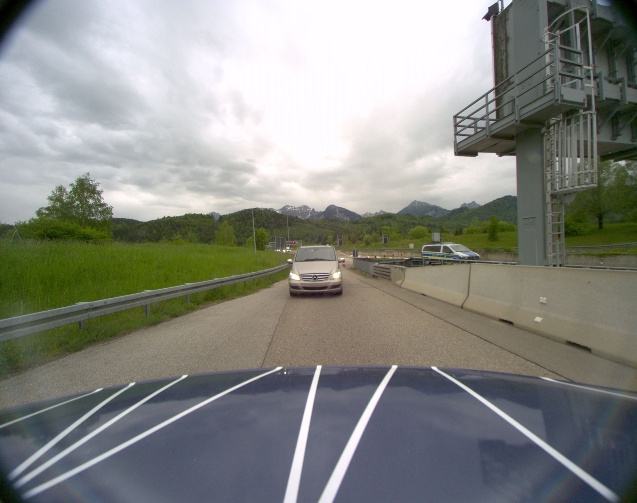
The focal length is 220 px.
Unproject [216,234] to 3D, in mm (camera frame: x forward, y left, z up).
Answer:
(60503, 27864, 5272)

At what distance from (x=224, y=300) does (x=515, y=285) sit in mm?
8257

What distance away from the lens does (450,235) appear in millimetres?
70523

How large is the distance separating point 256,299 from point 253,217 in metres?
20.5

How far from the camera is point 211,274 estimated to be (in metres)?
11.6

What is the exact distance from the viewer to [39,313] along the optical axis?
513 centimetres

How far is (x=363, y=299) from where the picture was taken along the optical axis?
25.3ft

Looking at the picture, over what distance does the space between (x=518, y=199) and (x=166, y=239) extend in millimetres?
40954

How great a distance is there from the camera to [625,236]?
29576mm

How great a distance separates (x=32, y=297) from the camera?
5.48 meters

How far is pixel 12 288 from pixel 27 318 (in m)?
1.39

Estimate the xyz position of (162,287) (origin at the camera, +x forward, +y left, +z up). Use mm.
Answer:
(8454, 5932, -1281)

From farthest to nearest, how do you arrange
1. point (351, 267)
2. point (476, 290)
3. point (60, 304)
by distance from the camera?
point (351, 267), point (60, 304), point (476, 290)

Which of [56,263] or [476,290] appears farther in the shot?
[56,263]

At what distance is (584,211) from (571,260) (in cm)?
3180

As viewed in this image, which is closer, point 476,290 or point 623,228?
point 476,290

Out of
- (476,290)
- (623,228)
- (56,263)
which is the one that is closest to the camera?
(476,290)

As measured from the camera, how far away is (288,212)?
2020 inches

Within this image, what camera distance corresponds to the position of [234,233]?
61.0 m

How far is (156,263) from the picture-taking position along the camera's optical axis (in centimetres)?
1026

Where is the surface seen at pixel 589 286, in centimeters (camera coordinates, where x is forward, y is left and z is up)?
(325, -393, -47)

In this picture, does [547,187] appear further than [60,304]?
Yes

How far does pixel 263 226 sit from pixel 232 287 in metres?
48.6
